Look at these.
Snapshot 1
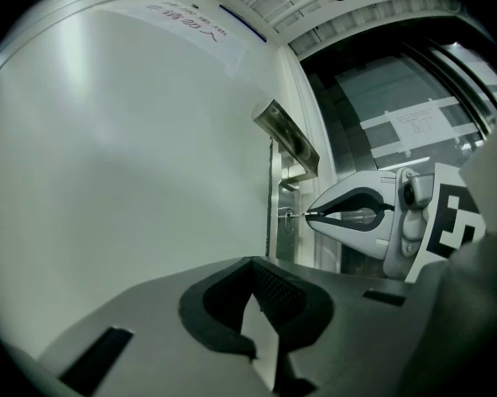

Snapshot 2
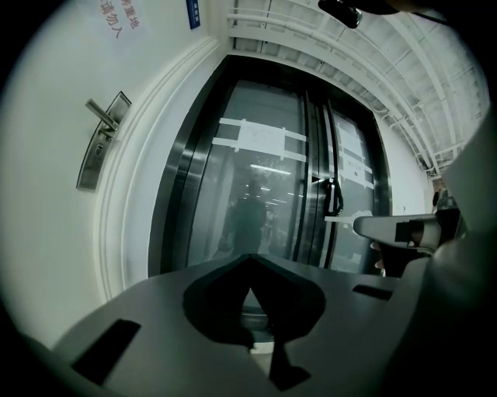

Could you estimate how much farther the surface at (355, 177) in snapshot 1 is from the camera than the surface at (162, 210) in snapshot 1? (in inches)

1.5 inches

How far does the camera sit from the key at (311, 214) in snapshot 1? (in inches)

5.8 inches

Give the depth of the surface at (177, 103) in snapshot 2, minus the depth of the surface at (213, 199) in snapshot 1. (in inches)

13.0 inches

